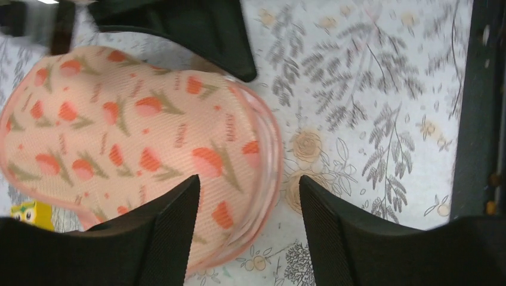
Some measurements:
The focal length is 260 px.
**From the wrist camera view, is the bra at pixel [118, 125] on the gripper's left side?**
yes

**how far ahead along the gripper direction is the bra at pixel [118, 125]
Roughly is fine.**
roughly 9 centimeters

